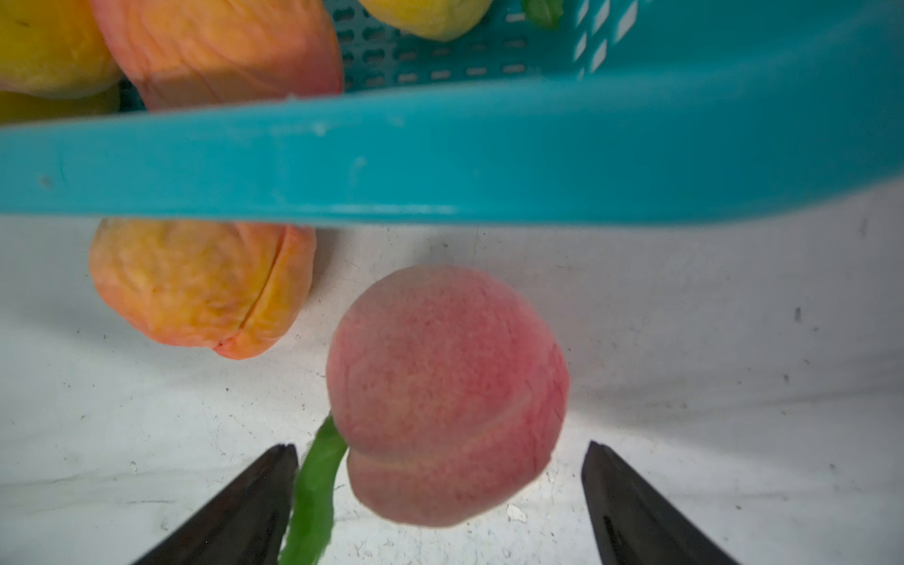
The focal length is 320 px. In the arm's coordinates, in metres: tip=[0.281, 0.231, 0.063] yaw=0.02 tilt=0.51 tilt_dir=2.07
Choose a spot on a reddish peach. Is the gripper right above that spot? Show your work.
Reddish peach: pixel (447, 371)
Going straight down, the gripper lands at: (442, 463)
Offset right in the image ≈ 0.005 m
Offset up in the image ≈ 0.031 m
Image right, in the arm's axes = (cos(yaw), sin(yaw)) = (cos(0.02), sin(0.02)) = (1.000, 0.020)
Image up, in the arm's axes = (-sin(yaw), cos(yaw)) = (-0.020, 1.000)
Move = offset right · image right + offset up · image up = 0.005 · (1.000, 0.020) + 0.031 · (-0.020, 1.000) = (0.004, 0.031) m
Target = tip + move = (0.281, 0.231) + (0.004, 0.031) = (0.285, 0.262) m
Length of the move = √(0.004² + 0.031²) = 0.031 m
Lined up (within 0.02 m)? 0.031 ≥ 0.02, so no
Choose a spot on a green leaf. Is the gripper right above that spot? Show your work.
Green leaf: pixel (312, 509)
Going straight down, the gripper lands at: (442, 463)
Offset right in the image ≈ -0.033 m
Offset up in the image ≈ -0.007 m
Image right, in the arm's axes = (cos(yaw), sin(yaw)) = (cos(0.02), sin(0.02)) = (1.000, 0.020)
Image up, in the arm's axes = (-sin(yaw), cos(yaw)) = (-0.020, 1.000)
Move = offset right · image right + offset up · image up = -0.033 · (1.000, 0.020) + (-0.007) · (-0.020, 1.000) = (-0.033, -0.008) m
Target = tip + move = (0.281, 0.231) + (-0.033, -0.008) = (0.248, 0.223) m
Length of the move = √((-0.033)² + (-0.008)²) = 0.034 m
Lined up (within 0.02 m)? 0.034 ≥ 0.02, so no
